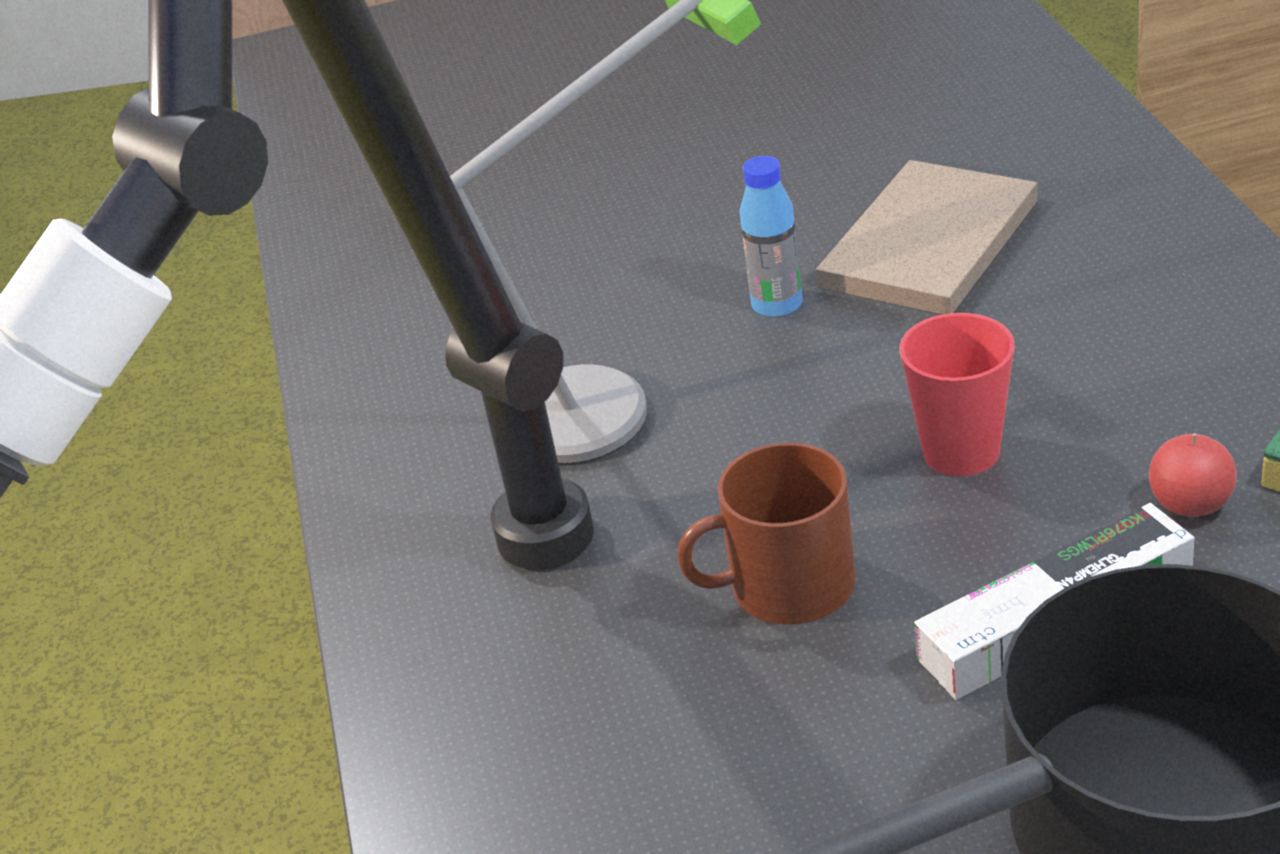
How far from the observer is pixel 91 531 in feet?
8.857

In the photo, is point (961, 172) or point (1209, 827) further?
point (961, 172)

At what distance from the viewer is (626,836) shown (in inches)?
46.32

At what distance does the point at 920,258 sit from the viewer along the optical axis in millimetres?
1602

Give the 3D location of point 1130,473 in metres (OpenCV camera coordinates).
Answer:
(0.366, 0.035, 1.378)

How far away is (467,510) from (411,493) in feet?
0.183

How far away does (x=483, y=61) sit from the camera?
2.063 meters

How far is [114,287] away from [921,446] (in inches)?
26.47

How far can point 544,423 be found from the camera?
133.1 cm

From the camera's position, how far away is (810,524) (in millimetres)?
1250

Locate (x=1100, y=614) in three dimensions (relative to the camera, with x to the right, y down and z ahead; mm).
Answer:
(288, 117, 1155)

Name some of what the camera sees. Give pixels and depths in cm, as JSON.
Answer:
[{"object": "mug", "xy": [781, 555], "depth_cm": 126.4}, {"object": "bottle", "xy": [769, 240], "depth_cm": 155.2}]

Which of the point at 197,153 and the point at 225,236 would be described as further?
the point at 225,236

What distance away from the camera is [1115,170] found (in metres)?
1.706

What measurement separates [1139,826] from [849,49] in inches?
45.12

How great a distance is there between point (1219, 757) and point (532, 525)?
1.678ft

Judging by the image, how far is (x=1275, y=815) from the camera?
0.987 metres

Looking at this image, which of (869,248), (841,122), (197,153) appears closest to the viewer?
(197,153)
